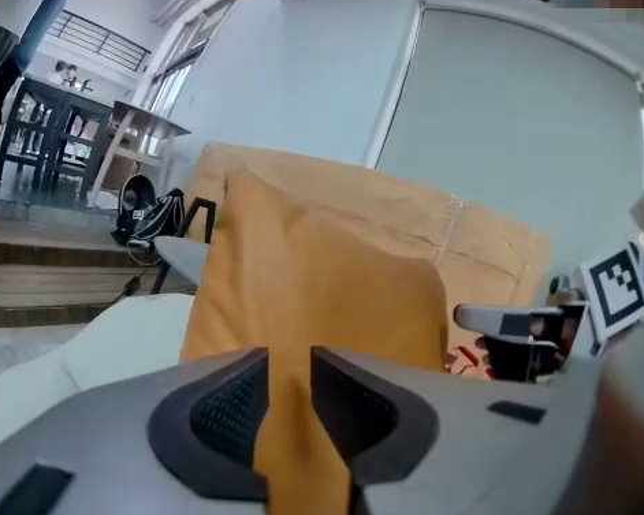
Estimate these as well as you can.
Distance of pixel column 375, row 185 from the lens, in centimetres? 83.9cm
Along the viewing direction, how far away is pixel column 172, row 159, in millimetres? 1218mm
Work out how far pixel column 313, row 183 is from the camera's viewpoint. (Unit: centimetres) 93.9cm
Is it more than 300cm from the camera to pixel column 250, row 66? no
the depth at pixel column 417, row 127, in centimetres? 96.6cm
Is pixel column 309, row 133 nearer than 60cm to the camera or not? no
